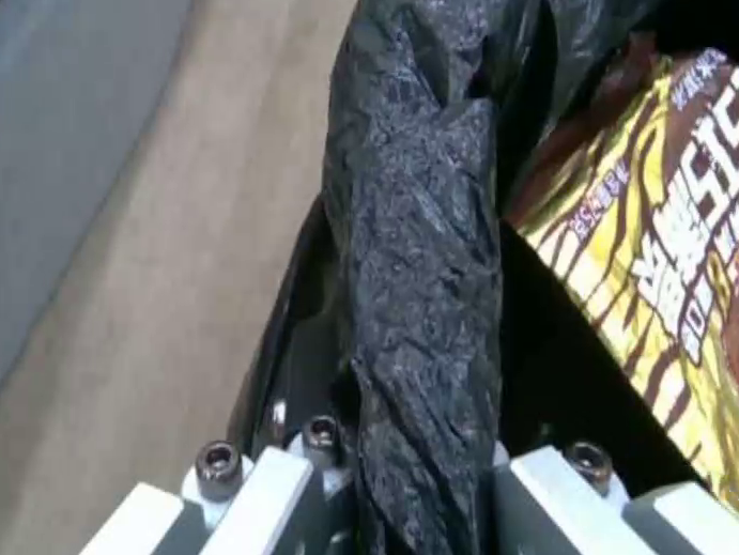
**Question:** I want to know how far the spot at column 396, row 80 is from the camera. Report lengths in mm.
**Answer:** roughly 121 mm

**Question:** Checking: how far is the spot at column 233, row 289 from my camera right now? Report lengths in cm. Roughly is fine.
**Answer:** roughly 51 cm

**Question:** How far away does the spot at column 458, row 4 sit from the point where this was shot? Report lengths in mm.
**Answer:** roughly 130 mm

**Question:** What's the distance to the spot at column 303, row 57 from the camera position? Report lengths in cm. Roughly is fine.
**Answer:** roughly 65 cm

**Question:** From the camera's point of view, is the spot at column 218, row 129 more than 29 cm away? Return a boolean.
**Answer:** true

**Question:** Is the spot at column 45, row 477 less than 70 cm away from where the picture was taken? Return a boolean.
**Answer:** true

